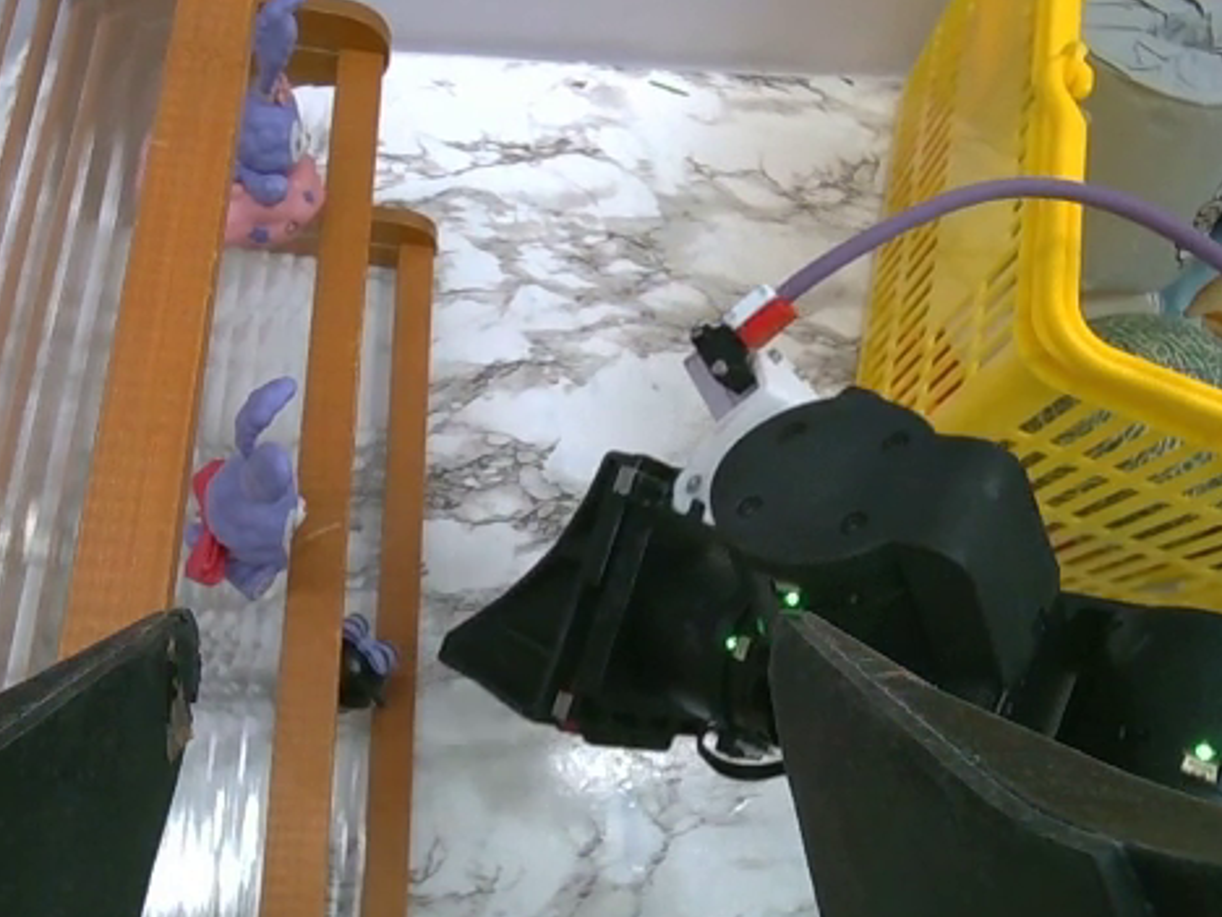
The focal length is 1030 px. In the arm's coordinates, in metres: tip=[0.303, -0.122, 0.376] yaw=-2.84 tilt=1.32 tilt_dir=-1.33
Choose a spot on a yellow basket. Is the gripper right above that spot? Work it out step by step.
Yellow basket: pixel (1181, 495)
Where the gripper would land: (332, 872)
Offset right in the image ≈ 0.345 m
Offset up in the image ≈ 0.144 m
Image right, in the arm's axes = (cos(yaw), sin(yaw)) = (cos(-2.84), sin(-2.84)) = (-0.955, -0.297)
Image up, in the arm's axes = (-sin(yaw), cos(yaw)) = (0.297, -0.955)
Move = offset right * image right + offset up * image up = 0.345 * (-0.955, -0.297) + 0.144 * (0.297, -0.955) = (-0.287, -0.240) m
Goal = tip + move = (0.303, -0.122) + (-0.287, -0.240) = (0.016, -0.362) m
Length of the move = sqrt((-0.287)^2 + (-0.240)^2) = 0.374 m
Lined up (within 0.02 m)? 0.374 >= 0.02, so no
